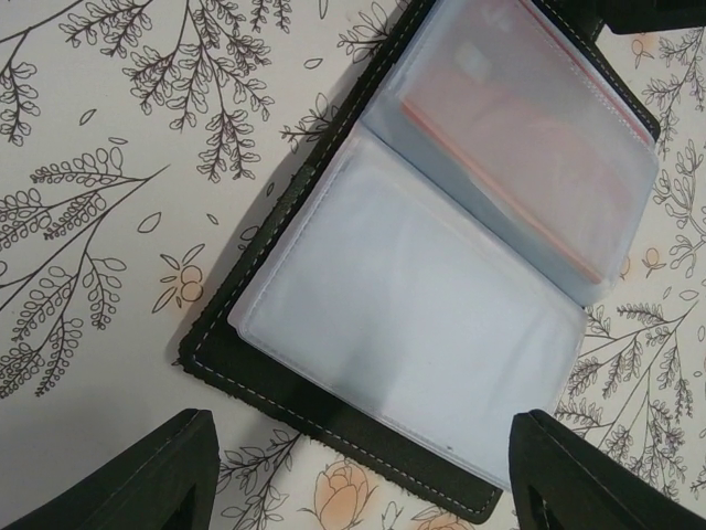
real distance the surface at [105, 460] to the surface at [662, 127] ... 0.216 m.
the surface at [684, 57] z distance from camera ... 0.190 m.
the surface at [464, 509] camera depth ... 0.141 m.
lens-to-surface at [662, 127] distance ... 0.184 m.
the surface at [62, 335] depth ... 0.106 m.
